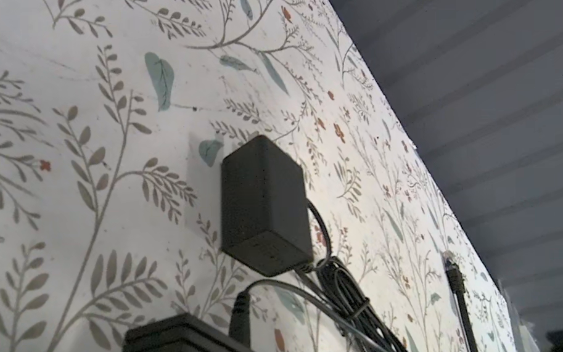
How far is the black power adapter at (263, 204) from where the picture was taken, in cm?
Roughly 17.5 centimetres.
Which of point (521, 113) and point (178, 73) is the camera farther from?
Point (521, 113).
How far away does point (181, 0) sit from the point where this was shot, in cm?
Roughly 24.4 centimetres.
Any idea how far point (541, 233) is from the black power adapter at (263, 204), in cm?
Roughly 60.2 centimetres.
Is point (126, 187) nearer the camera than point (541, 233), or is it the reverse?
Point (126, 187).
Of point (294, 343) and point (511, 300), which lies nearer to the camera?
Point (294, 343).
